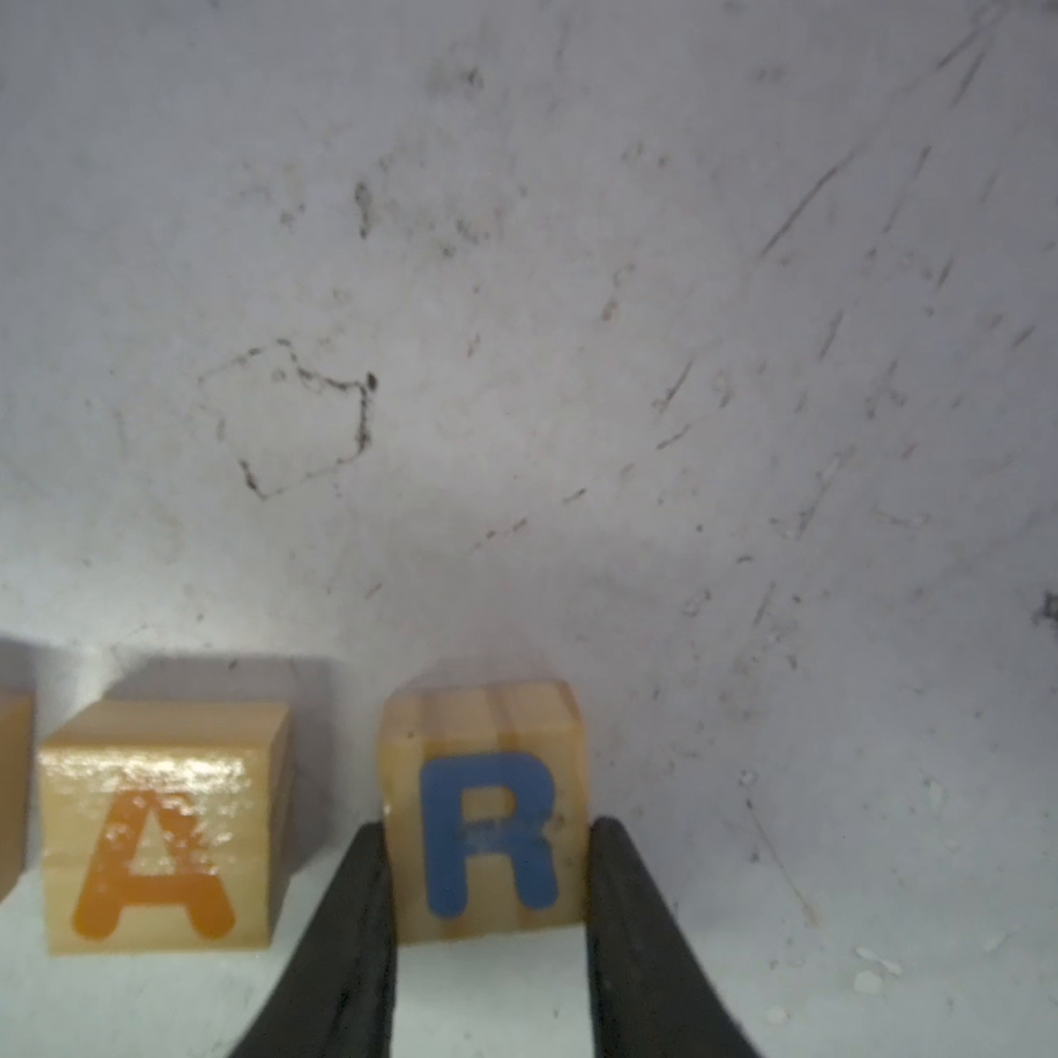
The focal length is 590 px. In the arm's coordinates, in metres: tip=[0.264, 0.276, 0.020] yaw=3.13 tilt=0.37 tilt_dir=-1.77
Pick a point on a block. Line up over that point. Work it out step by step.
Block: at (157, 825)
Spot straight below the gripper: (489, 859)
Offset right in the image ≈ -0.046 m
Offset up in the image ≈ 0.013 m
Image right, in the arm's axes = (cos(yaw), sin(yaw)) = (cos(3.13), sin(3.13)) = (-1.000, 0.012)
Image up, in the arm's axes = (-sin(yaw), cos(yaw)) = (-0.012, -1.000)
Move = offset right * image right + offset up * image up = -0.046 * (-1.000, 0.012) + 0.013 * (-0.012, -1.000) = (0.046, -0.014) m
Goal = tip + move = (0.264, 0.276) + (0.046, -0.014) = (0.310, 0.262) m
Length of the move = sqrt(0.046^2 + (-0.014)^2) = 0.048 m
Lined up to begin with (within 0.02 m)? 0.048 >= 0.02, so no
